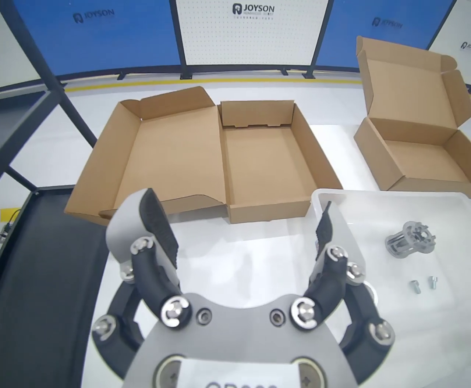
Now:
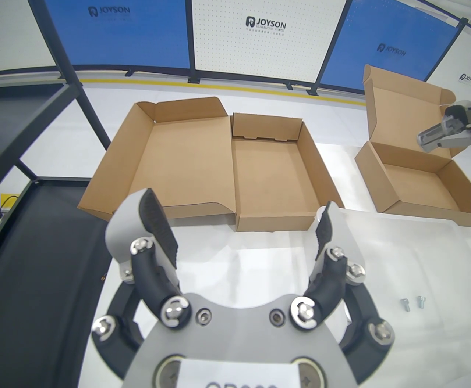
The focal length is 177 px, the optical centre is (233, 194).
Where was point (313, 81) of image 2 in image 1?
[308, 63]
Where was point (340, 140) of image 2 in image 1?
[341, 121]
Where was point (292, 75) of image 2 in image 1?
[286, 59]
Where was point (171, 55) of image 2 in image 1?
[160, 53]
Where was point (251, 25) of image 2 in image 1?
[238, 12]
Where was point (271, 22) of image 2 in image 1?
[258, 6]
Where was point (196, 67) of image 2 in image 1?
[187, 63]
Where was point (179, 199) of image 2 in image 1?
[168, 195]
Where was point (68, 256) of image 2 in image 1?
[71, 262]
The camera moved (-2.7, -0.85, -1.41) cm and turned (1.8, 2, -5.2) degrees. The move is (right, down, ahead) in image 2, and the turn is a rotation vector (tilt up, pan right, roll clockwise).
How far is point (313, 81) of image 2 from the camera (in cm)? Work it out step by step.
Match in image 1: (308, 63)
Lens distortion: too large to triangulate
Depth by eye ≈ 184.1 cm
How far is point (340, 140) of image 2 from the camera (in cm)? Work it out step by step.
Match in image 1: (341, 121)
Lens distortion: small
Without the rotation = (341, 121) rotated by (-1.8, -2, 5.2) degrees = (337, 138)
Parallax in x = 337 − 340 = -3 px, too small to triangulate
Depth by eye ≈ 144.3 cm
